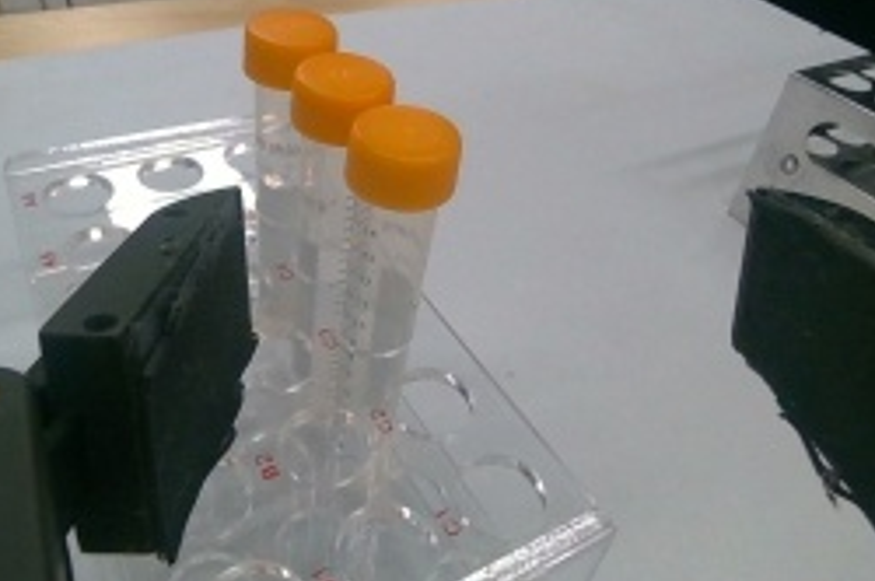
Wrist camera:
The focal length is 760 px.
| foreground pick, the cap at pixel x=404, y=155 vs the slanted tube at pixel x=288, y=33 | the cap |
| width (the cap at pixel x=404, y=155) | 2 centimetres |
